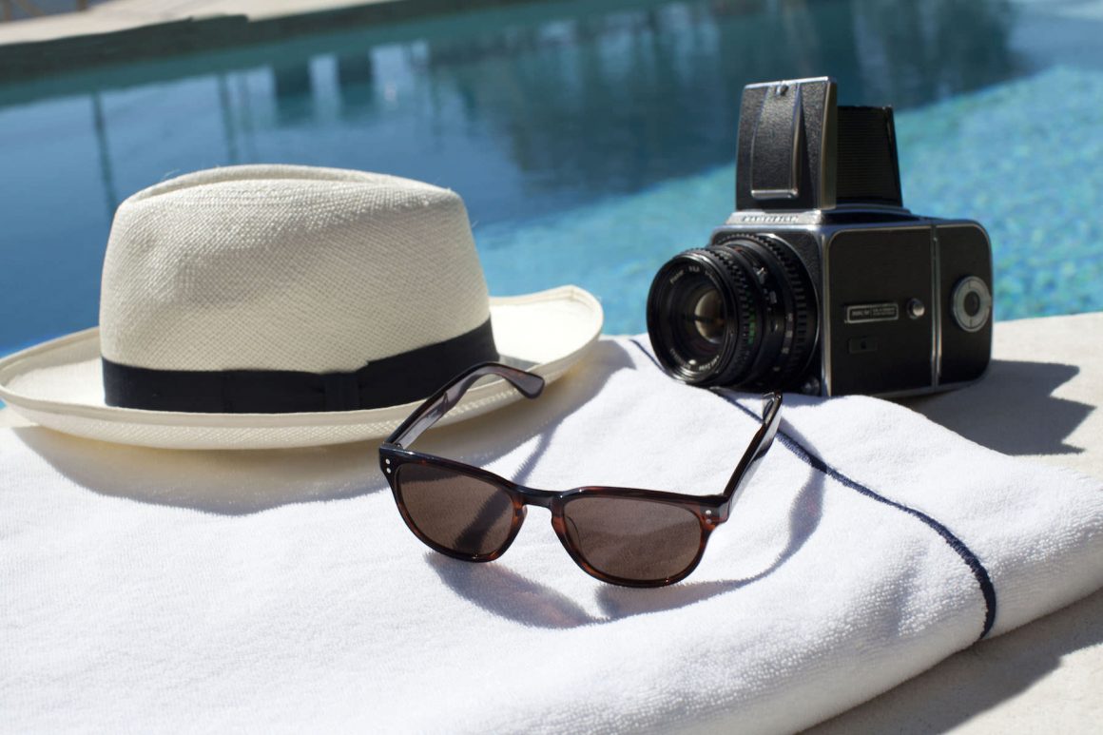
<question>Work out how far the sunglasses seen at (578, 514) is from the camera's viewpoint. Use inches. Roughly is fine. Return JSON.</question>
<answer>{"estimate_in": 24}</answer>
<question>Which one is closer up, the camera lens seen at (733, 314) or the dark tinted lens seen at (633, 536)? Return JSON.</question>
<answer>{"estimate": "dark tinted lens"}</answer>
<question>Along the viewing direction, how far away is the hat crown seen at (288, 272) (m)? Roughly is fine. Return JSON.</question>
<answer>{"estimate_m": 0.72}</answer>
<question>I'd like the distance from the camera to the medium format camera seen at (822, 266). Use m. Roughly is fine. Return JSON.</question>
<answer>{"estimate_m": 0.78}</answer>
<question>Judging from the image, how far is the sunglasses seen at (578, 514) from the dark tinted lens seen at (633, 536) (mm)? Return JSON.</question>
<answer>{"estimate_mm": 22}</answer>
